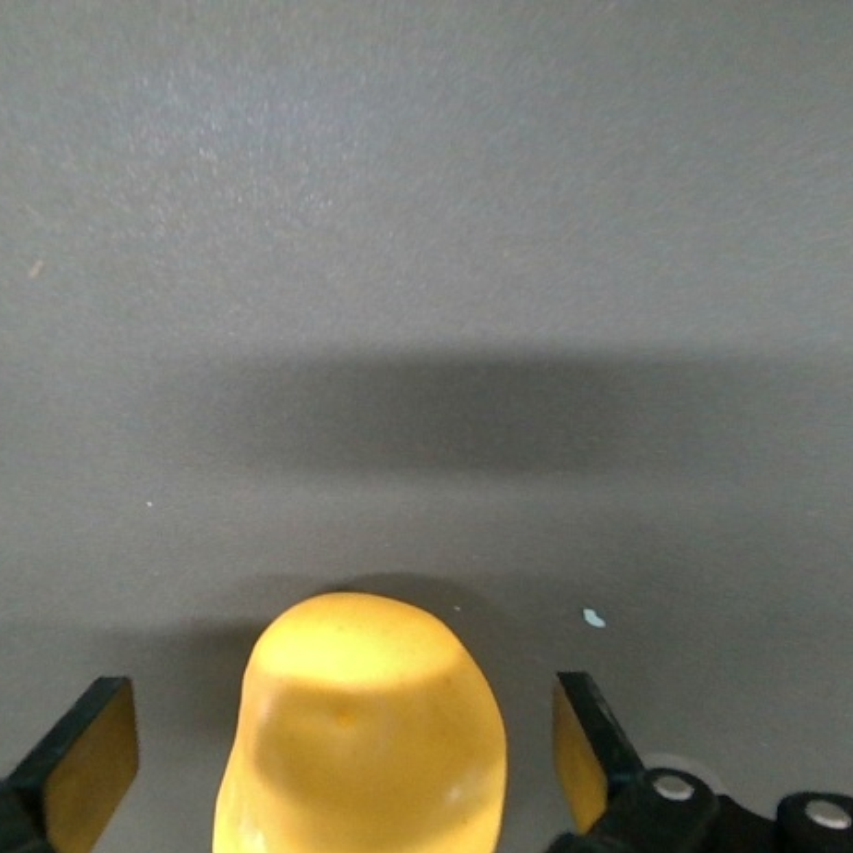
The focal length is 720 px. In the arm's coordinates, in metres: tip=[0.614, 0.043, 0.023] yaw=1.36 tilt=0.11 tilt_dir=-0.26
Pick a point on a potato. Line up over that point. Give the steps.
Potato: pixel (360, 743)
Spot straight below the gripper: (346, 721)
Error right in the image ≈ 0.004 m
Error up in the image ≈ 0.005 m (as if seen from straight overhead; perspective puts the point's pixel below the landing spot)
Image right, in the arm's axes = (cos(yaw), sin(yaw)) = (cos(1.36), sin(1.36)) = (0.209, 0.978)
Image up, in the arm's axes = (-sin(yaw), cos(yaw)) = (-0.978, 0.209)
Move = error right · image right + error up · image up = 0.004 · (0.209, 0.978) + 0.005 · (-0.978, 0.209) = (-0.004, 0.005) m
Goal = tip + move = (0.614, 0.043) + (-0.004, 0.005) = (0.610, 0.048) m
Length of the move = √((-0.004)² + 0.005²) = 0.006 m
Lined up before moving (within 0.02 m)? 0.006 < 0.02, so yes
